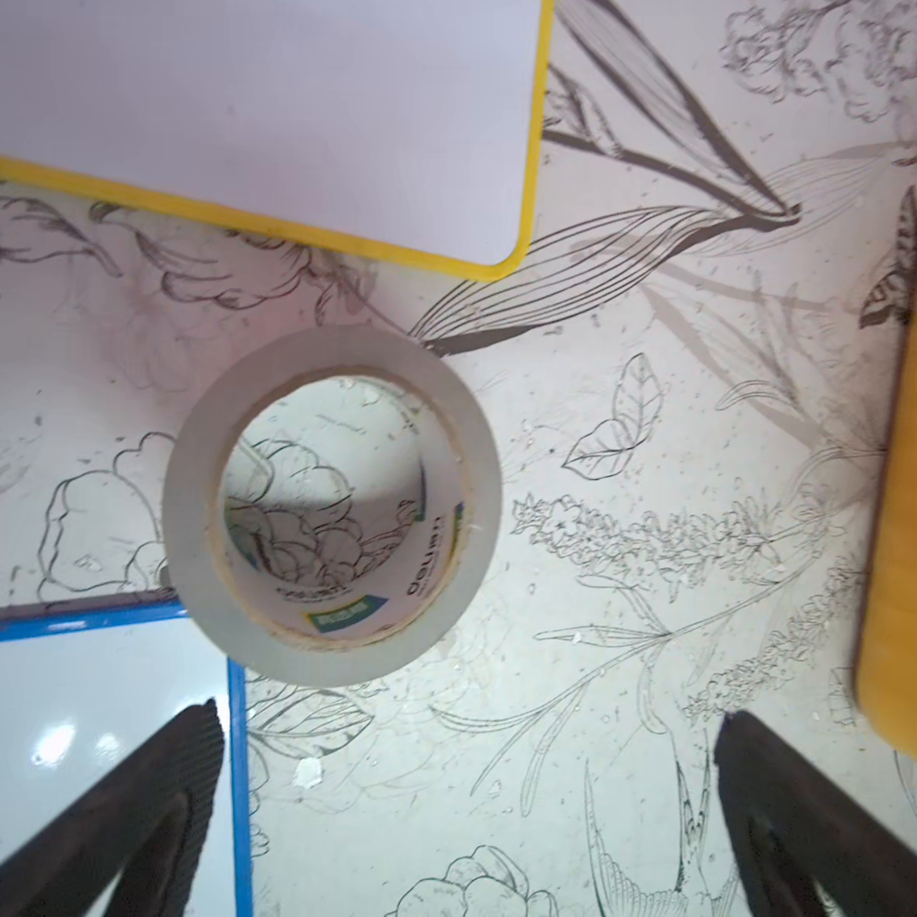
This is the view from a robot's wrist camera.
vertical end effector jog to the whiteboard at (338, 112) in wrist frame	10.4 cm up
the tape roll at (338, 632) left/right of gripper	left
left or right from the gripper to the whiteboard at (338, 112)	left
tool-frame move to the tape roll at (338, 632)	4.3 cm left; 3.8 cm down; 6.1 cm forward
